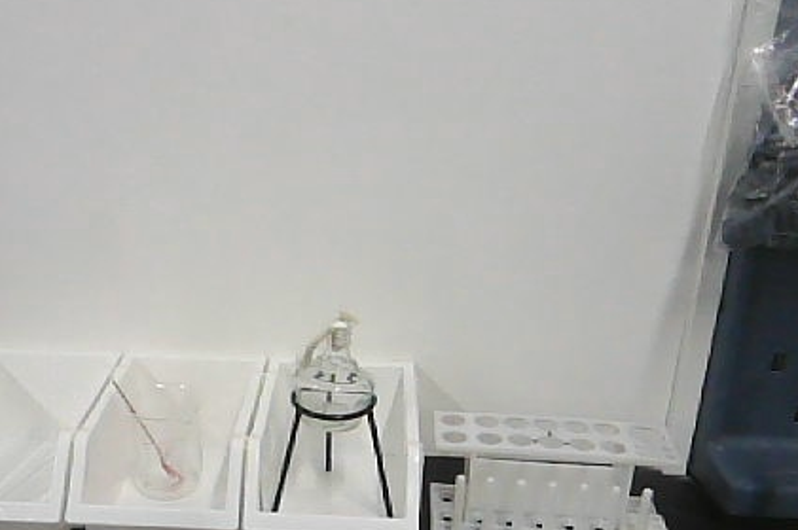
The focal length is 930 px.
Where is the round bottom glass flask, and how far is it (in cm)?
(334, 392), 90.4 cm
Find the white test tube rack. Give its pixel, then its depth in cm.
(531, 485), 90.0 cm
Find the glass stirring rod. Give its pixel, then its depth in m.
(169, 468), 0.966 m
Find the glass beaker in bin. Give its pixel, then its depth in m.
(167, 417), 1.015 m
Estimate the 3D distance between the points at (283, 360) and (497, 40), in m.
0.38
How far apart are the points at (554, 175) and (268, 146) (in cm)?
27.8
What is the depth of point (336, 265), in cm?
95.5
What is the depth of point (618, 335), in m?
0.96
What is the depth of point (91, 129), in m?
0.92
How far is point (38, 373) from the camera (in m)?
1.02
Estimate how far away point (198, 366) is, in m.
1.00
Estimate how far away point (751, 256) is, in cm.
88.2
